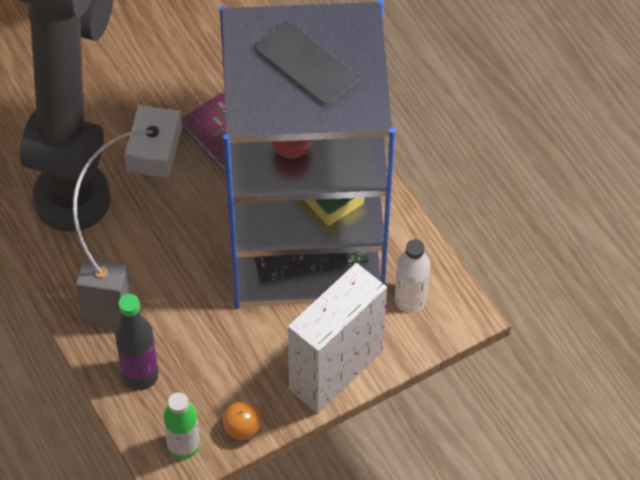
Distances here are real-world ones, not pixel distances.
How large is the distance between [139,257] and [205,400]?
0.979 feet

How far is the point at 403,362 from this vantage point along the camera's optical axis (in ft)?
10.15

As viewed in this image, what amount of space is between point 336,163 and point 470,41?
1704 millimetres

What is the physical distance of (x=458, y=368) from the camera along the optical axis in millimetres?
4056

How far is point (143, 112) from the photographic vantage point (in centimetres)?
329.9

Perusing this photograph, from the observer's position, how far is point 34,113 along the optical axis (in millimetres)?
3103

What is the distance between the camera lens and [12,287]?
4160 millimetres

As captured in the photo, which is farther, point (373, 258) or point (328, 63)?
point (373, 258)

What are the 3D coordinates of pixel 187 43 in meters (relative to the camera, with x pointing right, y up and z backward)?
(-0.243, 0.360, -3.450)

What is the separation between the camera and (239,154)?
2.91 metres

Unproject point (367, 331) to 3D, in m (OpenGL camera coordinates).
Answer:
(0.075, -0.145, -2.985)

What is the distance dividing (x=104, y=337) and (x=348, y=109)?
0.64 m

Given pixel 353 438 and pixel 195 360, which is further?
pixel 353 438

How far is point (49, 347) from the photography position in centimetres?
407.9

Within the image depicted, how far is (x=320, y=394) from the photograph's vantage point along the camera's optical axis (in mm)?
2995

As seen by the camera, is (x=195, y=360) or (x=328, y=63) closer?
(x=328, y=63)

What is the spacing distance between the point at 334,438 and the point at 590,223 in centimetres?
79.4

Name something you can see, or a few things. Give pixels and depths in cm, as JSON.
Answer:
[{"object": "box", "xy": [336, 338], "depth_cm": 289.4}]
